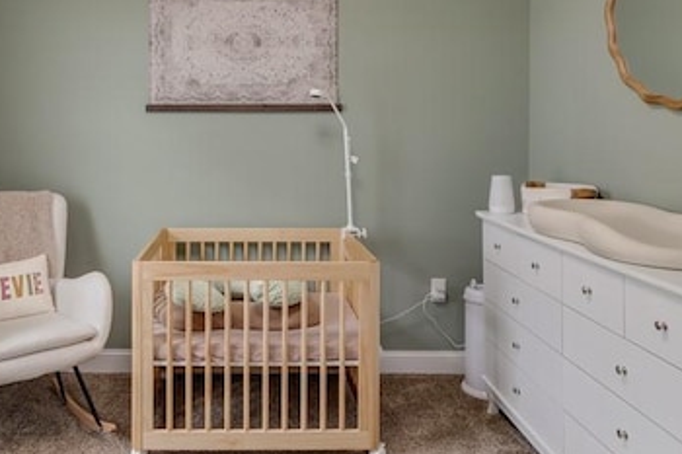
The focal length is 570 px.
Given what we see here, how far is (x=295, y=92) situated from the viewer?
2.87m

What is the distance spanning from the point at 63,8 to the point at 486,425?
281cm

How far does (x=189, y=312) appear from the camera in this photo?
2.13 meters

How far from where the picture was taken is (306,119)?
2.92 metres

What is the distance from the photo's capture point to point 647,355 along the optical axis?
1.72 m

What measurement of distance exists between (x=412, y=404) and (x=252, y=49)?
1.88m

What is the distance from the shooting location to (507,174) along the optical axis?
10.3 feet

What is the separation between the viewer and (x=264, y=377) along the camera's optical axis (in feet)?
7.32

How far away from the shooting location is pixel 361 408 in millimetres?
2331

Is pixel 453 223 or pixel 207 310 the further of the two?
pixel 453 223

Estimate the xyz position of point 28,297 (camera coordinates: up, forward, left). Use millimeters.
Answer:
(-315, 2388, 1396)

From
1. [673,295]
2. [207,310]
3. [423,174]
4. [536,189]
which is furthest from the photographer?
[423,174]

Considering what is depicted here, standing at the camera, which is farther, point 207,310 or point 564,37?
point 564,37

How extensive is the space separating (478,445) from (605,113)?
145 cm

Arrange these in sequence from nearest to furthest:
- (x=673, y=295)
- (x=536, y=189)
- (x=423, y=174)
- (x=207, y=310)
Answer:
(x=673, y=295), (x=207, y=310), (x=536, y=189), (x=423, y=174)

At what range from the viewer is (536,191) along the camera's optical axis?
102 inches

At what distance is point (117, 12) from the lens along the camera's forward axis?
2.68 m

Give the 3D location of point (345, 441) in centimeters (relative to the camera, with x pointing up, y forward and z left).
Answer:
(-81, 232, 0)

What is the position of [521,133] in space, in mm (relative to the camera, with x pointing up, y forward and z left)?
(506, 3112, -919)

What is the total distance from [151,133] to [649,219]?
2181 mm

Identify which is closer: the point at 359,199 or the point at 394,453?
the point at 394,453

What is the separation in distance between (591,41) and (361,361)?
5.51 ft

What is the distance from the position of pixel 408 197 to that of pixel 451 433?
113 centimetres
